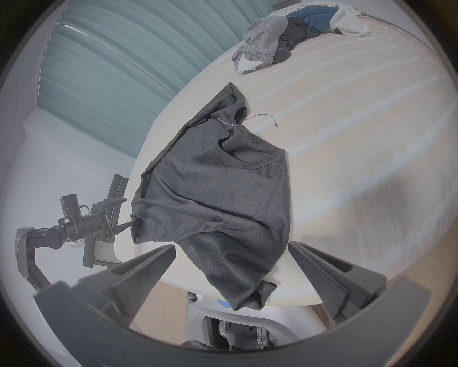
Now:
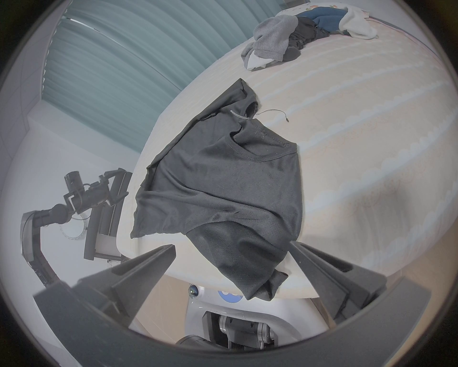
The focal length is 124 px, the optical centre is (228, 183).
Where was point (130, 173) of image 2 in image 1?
[126, 179]
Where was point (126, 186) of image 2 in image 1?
[123, 191]
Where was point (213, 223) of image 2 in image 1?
[202, 233]
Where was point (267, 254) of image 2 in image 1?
[254, 265]
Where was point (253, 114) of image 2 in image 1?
[242, 120]
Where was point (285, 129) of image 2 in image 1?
[274, 134]
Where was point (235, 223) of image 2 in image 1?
[223, 234]
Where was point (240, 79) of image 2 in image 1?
[230, 84]
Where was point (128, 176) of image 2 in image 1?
[124, 181]
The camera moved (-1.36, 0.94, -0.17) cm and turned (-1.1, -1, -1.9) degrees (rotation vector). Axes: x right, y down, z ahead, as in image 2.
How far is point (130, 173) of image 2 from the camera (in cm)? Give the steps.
Same point in image 1: (126, 179)
Lens distortion: too large to triangulate
Depth by eye: about 199.9 cm
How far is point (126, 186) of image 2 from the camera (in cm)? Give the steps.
Same point in image 1: (123, 191)
Lens distortion: too large to triangulate
Depth by eye: about 187.9 cm
